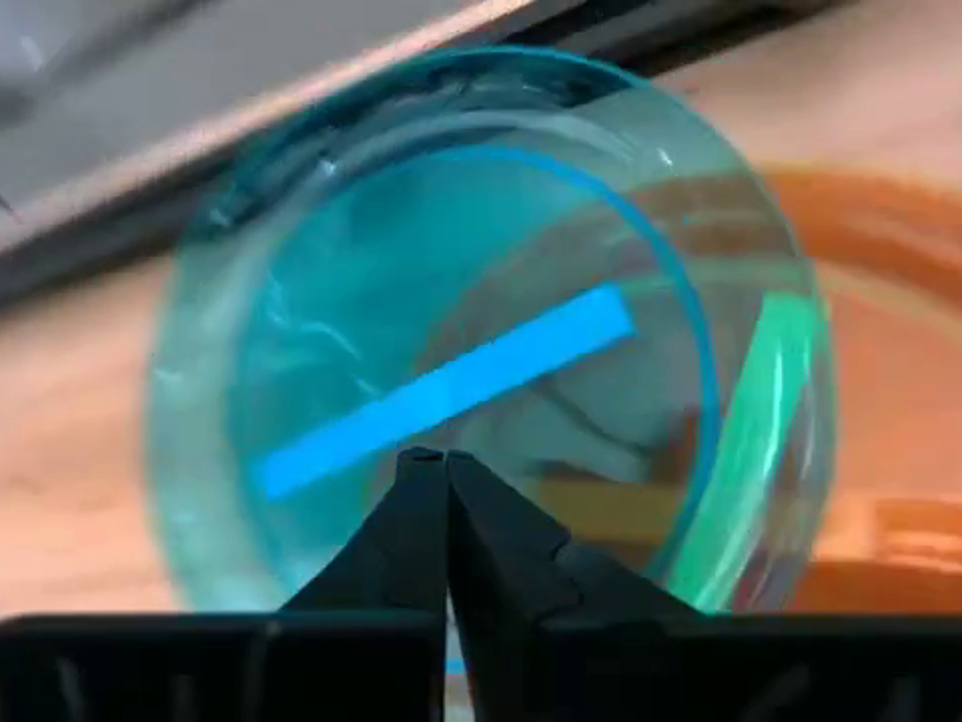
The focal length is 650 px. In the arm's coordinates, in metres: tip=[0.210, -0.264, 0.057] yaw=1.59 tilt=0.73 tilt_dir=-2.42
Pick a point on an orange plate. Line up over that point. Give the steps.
Orange plate: at (936, 362)
Spot straight below the gripper: (544, 476)
Gap right in the image ≈ 0.078 m
Gap up in the image ≈ 0.023 m
Image right, in the arm's axes = (cos(yaw), sin(yaw)) = (cos(1.59), sin(1.59)) = (-0.019, 1.000)
Image up, in the arm's axes = (-sin(yaw), cos(yaw)) = (-1.000, -0.019)
Move = gap right × image right + gap up × image up = 0.078 × (-0.019, 1.000) + 0.023 × (-1.000, -0.019) = (-0.024, 0.078) m
New position = tip + move = (0.210, -0.264) + (-0.024, 0.078) = (0.186, -0.186) m
Distance to move = √((-0.024)² + 0.078²) = 0.082 m
Lined up before moving (within 0.02 m)? 0.082 ≥ 0.02, so no
